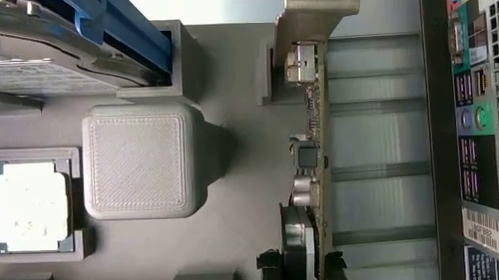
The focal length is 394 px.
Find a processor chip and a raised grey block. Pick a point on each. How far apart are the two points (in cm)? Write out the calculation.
Processor chip: pixel (27, 213), depth ≈ 21.8 cm
Raised grey block: pixel (142, 163), depth ≈ 9.5 cm
Difference in the image plane ≈ 11.3 cm
Depth difference = 21.8 − 9.5 = 12.3 cm
Distance = √(difference in the image plane² + depth difference²) = √(11.3² + 12.3²) = 16.7 cm
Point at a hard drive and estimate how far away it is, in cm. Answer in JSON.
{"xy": [52, 68], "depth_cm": 14.2}
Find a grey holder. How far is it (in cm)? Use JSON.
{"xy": [233, 203], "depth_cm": 23.7}
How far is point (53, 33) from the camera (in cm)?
10.6
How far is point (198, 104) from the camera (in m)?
0.235
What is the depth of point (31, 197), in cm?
21.8
